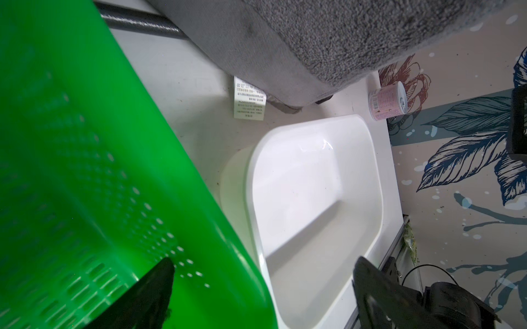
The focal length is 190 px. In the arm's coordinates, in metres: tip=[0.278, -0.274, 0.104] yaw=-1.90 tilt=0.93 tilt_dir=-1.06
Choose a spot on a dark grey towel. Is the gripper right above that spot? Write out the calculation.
Dark grey towel: at (300, 48)
Where the gripper would land: (197, 239)
Gap right in the image ≈ 0.042 m
Gap up in the image ≈ 0.141 m
Image right, in the arm's axes = (cos(yaw), sin(yaw)) = (cos(-1.90), sin(-1.90)) = (-0.323, -0.946)
Image up, in the arm's axes = (-sin(yaw), cos(yaw)) = (0.946, -0.323)
Move = gap right × image right + gap up × image up = 0.042 × (-0.323, -0.946) + 0.141 × (0.946, -0.323) = (0.120, -0.085) m
Goal = tip + move = (0.278, -0.274) + (0.120, -0.085) = (0.398, -0.359) m
Distance to move = √(0.120² + (-0.085)²) = 0.147 m
Lined up (within 0.02 m)? 0.147 ≥ 0.02, so no
